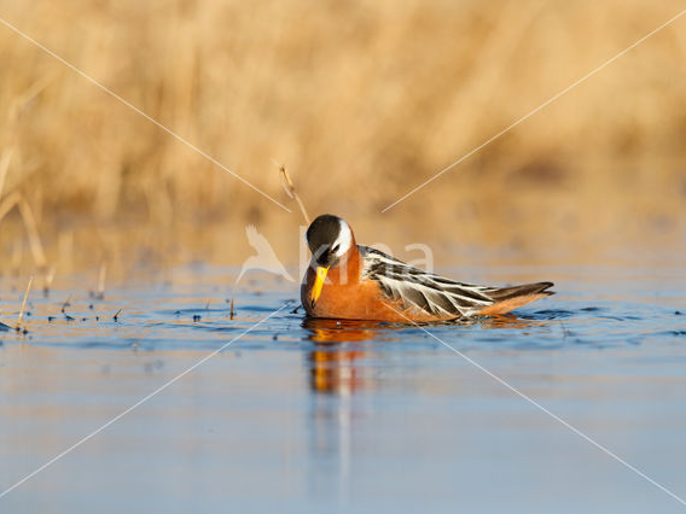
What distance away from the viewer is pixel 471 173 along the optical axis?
22.2m

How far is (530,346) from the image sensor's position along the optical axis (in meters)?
8.58

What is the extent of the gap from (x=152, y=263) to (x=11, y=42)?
3995mm

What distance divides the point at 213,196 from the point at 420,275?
7.69 m

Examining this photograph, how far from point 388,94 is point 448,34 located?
2.81 m

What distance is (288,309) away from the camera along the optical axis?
34.8ft

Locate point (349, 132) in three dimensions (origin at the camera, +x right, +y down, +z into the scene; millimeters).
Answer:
(95, -1783, 17548)

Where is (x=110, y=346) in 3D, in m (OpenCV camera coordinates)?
(-1.62, 0.63, 8.55)

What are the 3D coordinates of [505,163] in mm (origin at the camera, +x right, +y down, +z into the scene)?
(2955, -1703, 22390)

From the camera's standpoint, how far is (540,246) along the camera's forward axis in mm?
14949

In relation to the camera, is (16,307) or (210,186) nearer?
(16,307)

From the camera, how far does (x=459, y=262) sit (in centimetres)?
1354

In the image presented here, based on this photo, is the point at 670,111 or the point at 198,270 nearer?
the point at 198,270

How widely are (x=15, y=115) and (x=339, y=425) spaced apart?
760cm

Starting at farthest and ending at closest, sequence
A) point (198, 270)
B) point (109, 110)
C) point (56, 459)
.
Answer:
point (109, 110), point (198, 270), point (56, 459)

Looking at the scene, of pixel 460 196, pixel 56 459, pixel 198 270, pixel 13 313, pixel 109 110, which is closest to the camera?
pixel 56 459

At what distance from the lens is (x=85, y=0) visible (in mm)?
16592

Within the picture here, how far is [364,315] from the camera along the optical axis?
388 inches

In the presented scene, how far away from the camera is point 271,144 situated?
16.9m

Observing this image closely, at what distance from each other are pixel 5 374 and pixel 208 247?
744cm

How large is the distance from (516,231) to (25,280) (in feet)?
23.2

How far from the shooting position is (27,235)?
15582 millimetres

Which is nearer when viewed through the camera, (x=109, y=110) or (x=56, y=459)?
(x=56, y=459)
